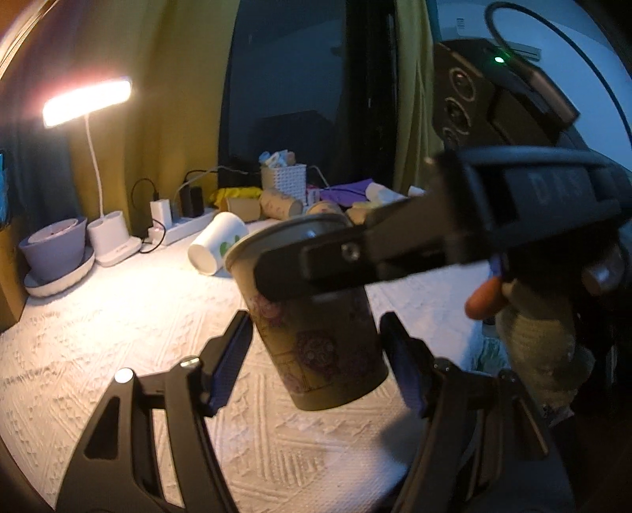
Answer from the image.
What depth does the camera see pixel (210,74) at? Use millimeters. The depth is 401 mm.
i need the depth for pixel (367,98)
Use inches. Its depth is about 40.7 in.
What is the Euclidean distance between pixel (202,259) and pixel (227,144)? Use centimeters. Somewhere around 44.7 cm.
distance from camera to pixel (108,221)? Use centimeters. I'd estimate 34.4 cm.
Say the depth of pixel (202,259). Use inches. I'd estimate 12.4 in.
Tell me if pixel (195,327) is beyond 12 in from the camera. no
